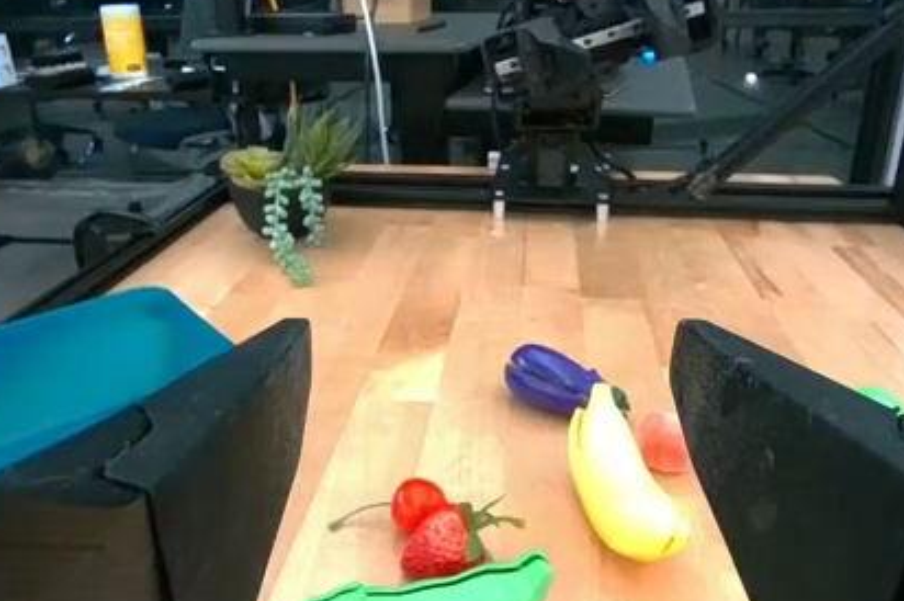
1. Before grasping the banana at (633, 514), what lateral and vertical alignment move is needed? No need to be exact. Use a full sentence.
Along its own axes, the gripper should go toward the banana at (633, 514) by 71 millimetres to the right and 153 millimetres down.
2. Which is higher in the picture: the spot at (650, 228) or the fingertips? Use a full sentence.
The spot at (650, 228) is higher in the picture.
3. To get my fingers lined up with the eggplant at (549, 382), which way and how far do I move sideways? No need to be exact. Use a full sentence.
Taken left-right from the claw, the eggplant at (549, 382) is located 55 millimetres to the right.
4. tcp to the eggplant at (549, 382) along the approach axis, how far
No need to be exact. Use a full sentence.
To be level with the eggplant at (549, 382), the gripper must still advance 251 millimetres.
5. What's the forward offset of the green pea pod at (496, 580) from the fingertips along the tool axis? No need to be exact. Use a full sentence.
Along the tool axis, the green pea pod at (496, 580) sits beyond the tool tip by 103 millimetres.
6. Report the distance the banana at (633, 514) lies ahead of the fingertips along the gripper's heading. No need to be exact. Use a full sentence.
Measured along the approach axis, the fingertips are short of the banana at (633, 514) by 136 millimetres.
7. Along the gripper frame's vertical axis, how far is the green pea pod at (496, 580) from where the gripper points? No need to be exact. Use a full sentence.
In the tool frame, the up-or-down offset from the tool line to the green pea pod at (496, 580) is 154 millimetres down.
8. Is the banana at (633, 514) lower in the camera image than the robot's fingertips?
Yes.
